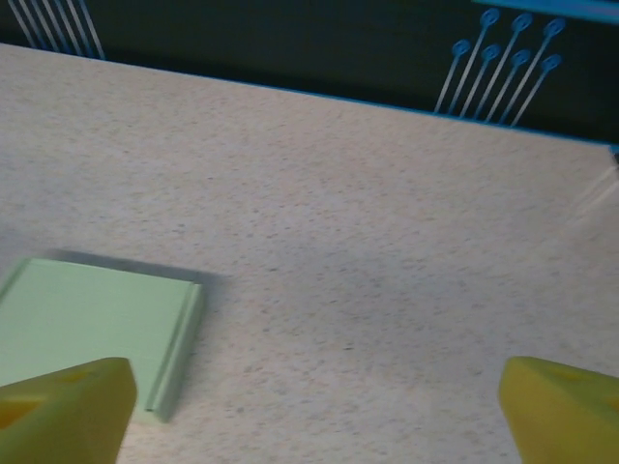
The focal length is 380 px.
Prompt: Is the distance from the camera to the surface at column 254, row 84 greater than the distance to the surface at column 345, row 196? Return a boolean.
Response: true

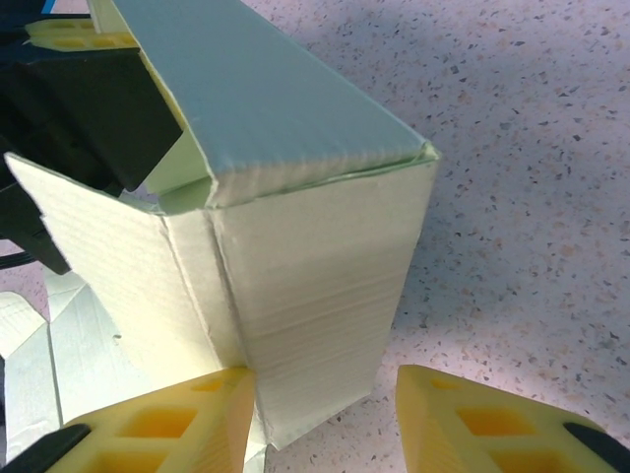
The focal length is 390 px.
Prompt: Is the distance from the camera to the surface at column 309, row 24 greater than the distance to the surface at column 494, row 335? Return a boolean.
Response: true

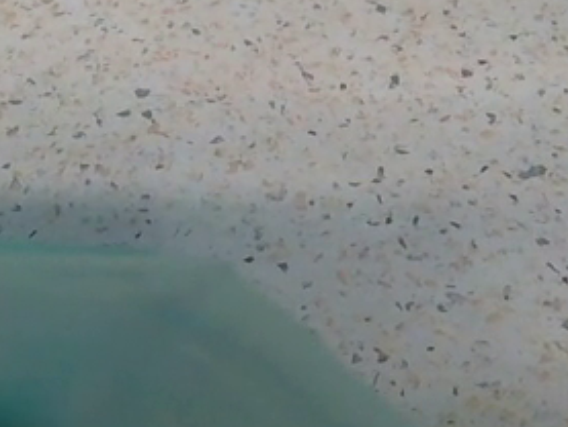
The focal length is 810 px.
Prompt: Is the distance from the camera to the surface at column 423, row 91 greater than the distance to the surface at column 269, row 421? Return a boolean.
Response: true

